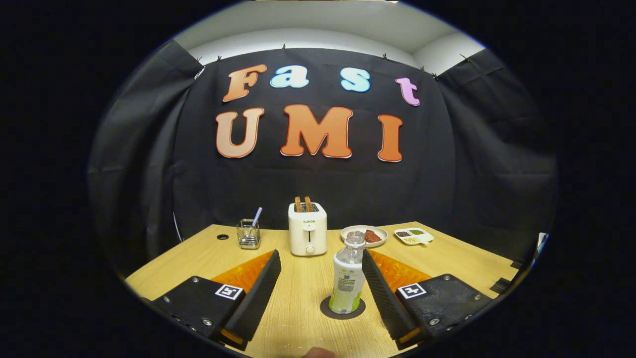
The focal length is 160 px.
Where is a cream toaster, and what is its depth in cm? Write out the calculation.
Position in the image: (305, 213)
Opposite edges: (288, 226), (326, 226)
Size in pixels = 326 - 288 = 38 px
True size ≈ 10.9 cm
Distance from the camera = focal length × true size / size in pixels = 160 × 10.9 / 38 = 45.9 cm
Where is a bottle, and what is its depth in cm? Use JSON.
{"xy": [350, 279], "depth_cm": 17.3}
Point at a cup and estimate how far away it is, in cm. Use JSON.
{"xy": [248, 231], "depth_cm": 48.0}
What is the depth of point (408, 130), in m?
0.833
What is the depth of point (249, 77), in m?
0.686
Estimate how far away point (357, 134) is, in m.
0.782
